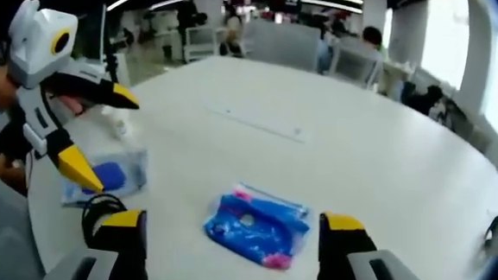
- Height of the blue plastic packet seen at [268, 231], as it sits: 4 cm.
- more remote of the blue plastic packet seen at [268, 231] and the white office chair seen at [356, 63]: The white office chair.
